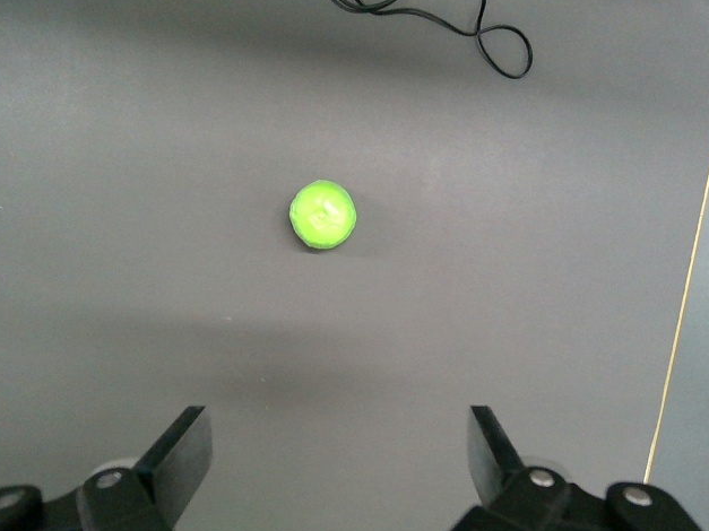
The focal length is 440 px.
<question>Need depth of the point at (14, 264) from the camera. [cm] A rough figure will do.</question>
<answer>The depth is 52 cm.</answer>
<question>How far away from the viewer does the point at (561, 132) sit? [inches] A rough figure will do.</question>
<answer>The depth is 21 in.</answer>
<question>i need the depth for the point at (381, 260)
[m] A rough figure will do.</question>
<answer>About 0.54 m from the camera.</answer>
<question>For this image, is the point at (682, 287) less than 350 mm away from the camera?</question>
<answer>no</answer>
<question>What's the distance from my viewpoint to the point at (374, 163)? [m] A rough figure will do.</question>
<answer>About 0.52 m from the camera.</answer>
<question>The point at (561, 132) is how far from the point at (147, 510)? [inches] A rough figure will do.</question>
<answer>Straight line: 22 in.</answer>
